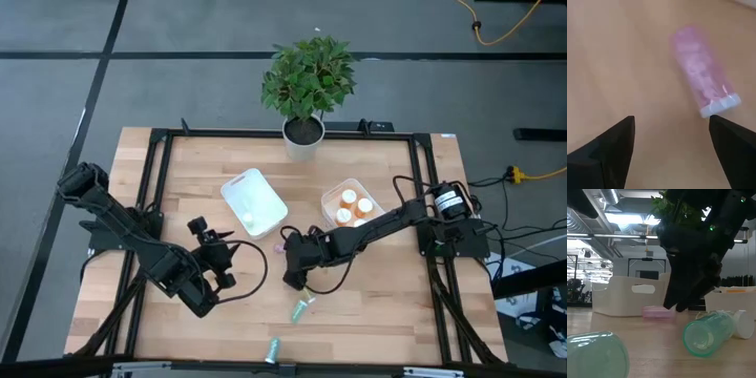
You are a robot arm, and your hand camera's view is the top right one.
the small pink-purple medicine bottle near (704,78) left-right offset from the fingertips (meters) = right 0.025
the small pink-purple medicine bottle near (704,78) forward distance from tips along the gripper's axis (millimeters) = 33
